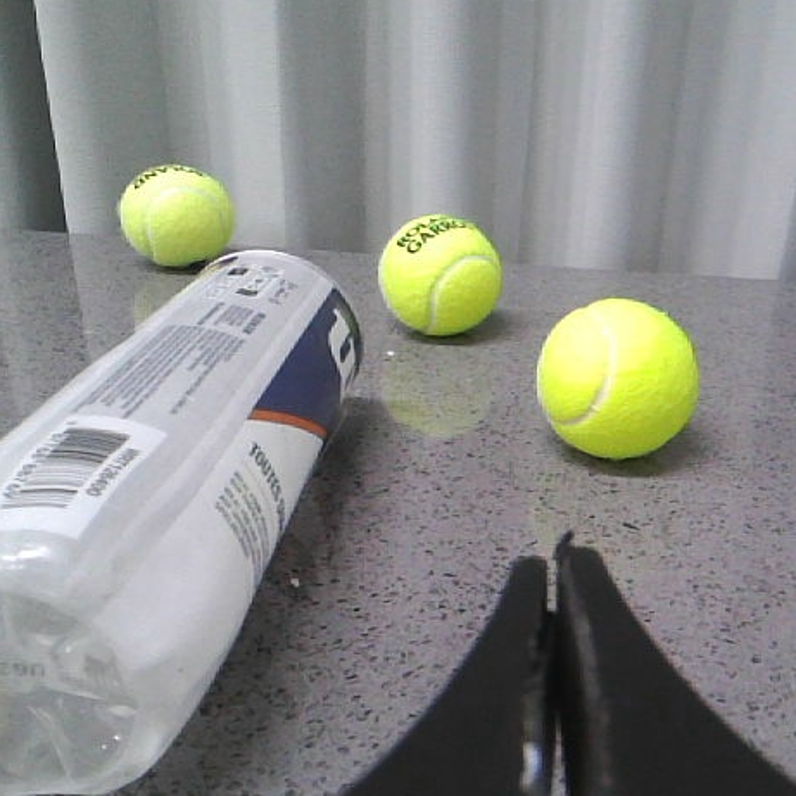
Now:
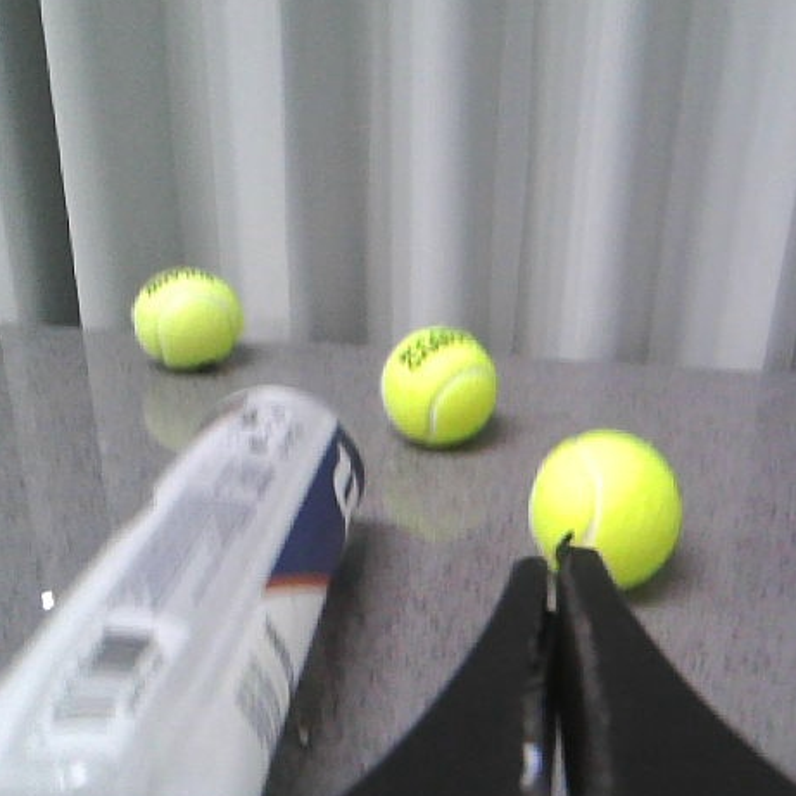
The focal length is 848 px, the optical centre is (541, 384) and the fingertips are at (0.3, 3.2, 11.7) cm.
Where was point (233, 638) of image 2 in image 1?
[215, 448]
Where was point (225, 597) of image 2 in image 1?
[206, 411]
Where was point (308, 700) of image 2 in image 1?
[298, 552]
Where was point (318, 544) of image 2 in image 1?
[311, 388]
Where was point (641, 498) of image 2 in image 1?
[657, 360]
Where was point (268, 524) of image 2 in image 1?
[256, 356]
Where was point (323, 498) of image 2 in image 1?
[318, 346]
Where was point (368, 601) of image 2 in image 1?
[365, 465]
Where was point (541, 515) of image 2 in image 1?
[549, 383]
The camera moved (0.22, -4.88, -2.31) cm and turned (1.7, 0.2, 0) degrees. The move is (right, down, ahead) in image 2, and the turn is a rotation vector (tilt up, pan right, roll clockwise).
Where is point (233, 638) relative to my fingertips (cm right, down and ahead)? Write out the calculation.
Match in image 1: (215, 448)
Lens distortion: small
Without the rotation = (215, 448) rotated by (-1.7, -0.2, 0) degrees = (211, 473)
Disparity in y = 473 − 638 = -165 px
Pixels from centre = 473 − 384 = 89 px
Depth = (focal length × move down − pixels from centre × move ahead) ÷ disparity = (848 × (-4.88) − 89 × (-2.31)) ÷ (-165) = (-4138.24 − (-205.59)) ÷ (-165) = -3932.65 ÷ (-165) = 23.8 cm
Right of the camera = (x − centre x) × depth ÷ focal length = (233 − 541) × 23.8 ÷ 848 = -8.6 cm
Down from the camera = (y − centre y) × depth ÷ focal length = (638 − 384) × 23.8 ÷ 848 = 7.1 cm
From the fingertips = (right, down, depth) − fingertips = (-8.6, 7.1, 23.8) − (0.3, 3.2, 11.7) = (-8.9, 3.9, 12.1) cm
Would closing now pinch that exact spot? no
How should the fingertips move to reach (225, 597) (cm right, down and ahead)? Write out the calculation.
Match in image 1: (206, 411)
Lens distortion: small
Without the rotation = (206, 411) rotated by (-1.7, -0.2, 0) degrees = (202, 436)
Disparity in y = 436 − 597 = -161 px
Pixels from centre = 436 − 384 = 52 px
Depth = (focal length × move down − pixels from centre × move ahead) ÷ disparity = (848 × (-4.88) − 52 × (-2.31)) ÷ (-161) = (-4138.24 − (-120.12)) ÷ (-161) = -4018.12 ÷ (-161) = 25.0 cm
Right of the camera = (x − centre x) × depth ÷ focal length = (225 − 541) × 25.0 ÷ 848 = -9.3 cm
Down from the camera = (y − centre y) × depth ÷ focal length = (597 − 384) × 25.0 ÷ 848 = 6.3 cm
From the fingertips = (right, down, depth) − fingertips = (-9.3, 6.3, 25.0) − (0.3, 3.2, 11.7) = (-9.6, 3.1, 13.3) cm
Would closing now pinch that exact spot? no
